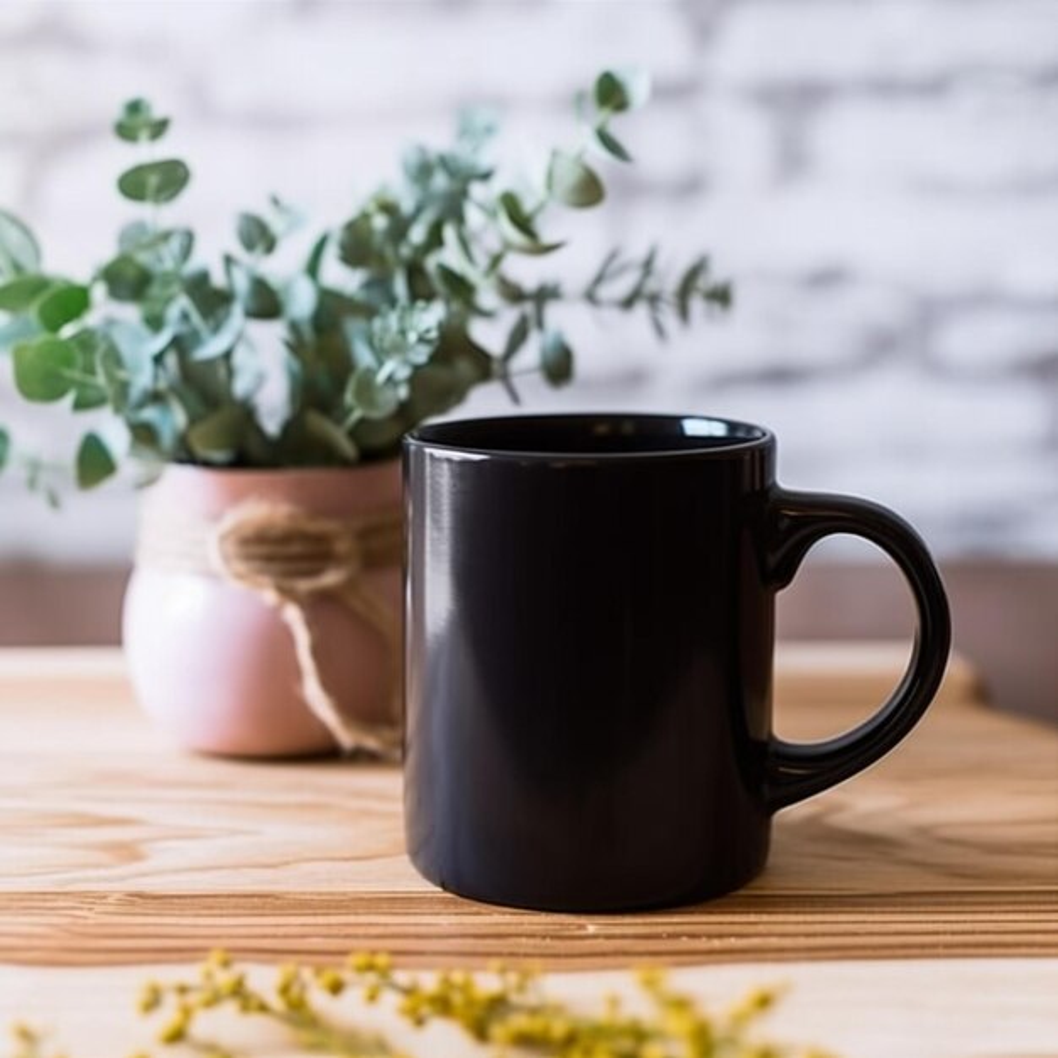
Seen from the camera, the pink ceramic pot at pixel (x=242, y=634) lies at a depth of 70.5 cm.
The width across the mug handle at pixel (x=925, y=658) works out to 4.1 cm.
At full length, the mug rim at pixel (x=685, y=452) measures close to 8.3 cm.
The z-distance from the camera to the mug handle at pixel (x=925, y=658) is 61.2 cm.
